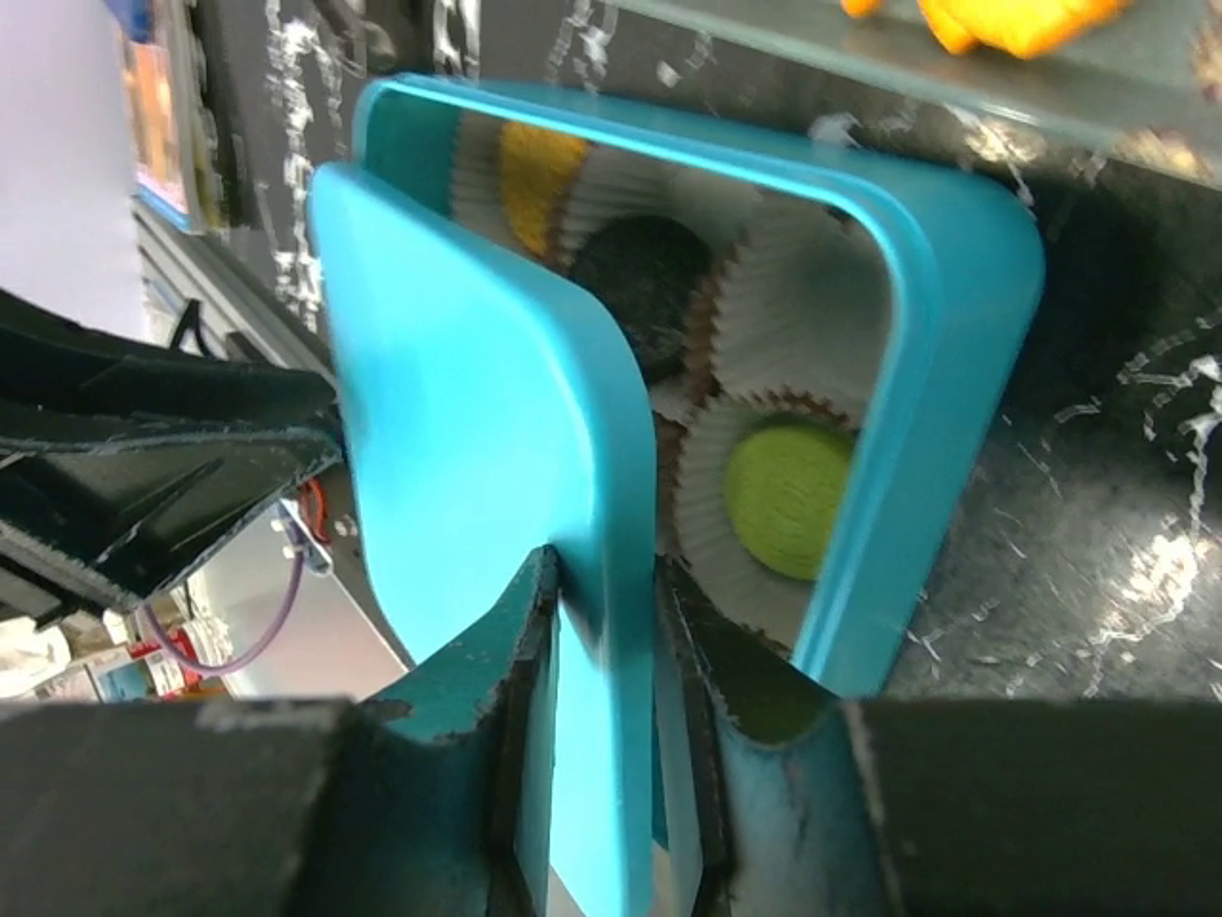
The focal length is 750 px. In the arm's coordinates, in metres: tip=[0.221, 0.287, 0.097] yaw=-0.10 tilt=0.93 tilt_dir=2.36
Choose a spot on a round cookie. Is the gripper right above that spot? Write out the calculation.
Round cookie: pixel (787, 472)
Going straight down, the gripper lands at: (796, 481)
Error right in the picture ~ -0.003 m
Error up in the picture ~ 0.002 m
Picture right, in the arm's axes = (cos(yaw), sin(yaw)) = (cos(-0.10), sin(-0.10)) = (0.995, -0.100)
Picture up, in the arm's axes = (-sin(yaw), cos(yaw)) = (0.100, 0.995)
Move = error right * picture right + error up * picture up = -0.003 * (0.995, -0.100) + 0.002 * (0.100, 0.995) = (-0.003, 0.002) m
Target = tip + move = (0.221, 0.287) + (-0.003, 0.002) = (0.218, 0.289) m
Distance to move = sqrt((-0.003)**2 + 0.002**2) = 0.004 m
Lined up (within 0.02 m)? 0.004 < 0.02, so yes
